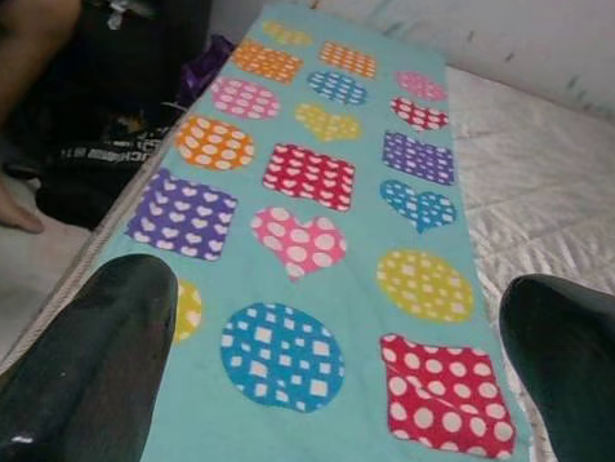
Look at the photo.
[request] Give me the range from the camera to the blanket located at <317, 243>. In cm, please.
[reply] 69.0
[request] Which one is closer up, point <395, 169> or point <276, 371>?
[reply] point <276, 371>
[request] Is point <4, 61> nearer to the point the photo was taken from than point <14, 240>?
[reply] yes
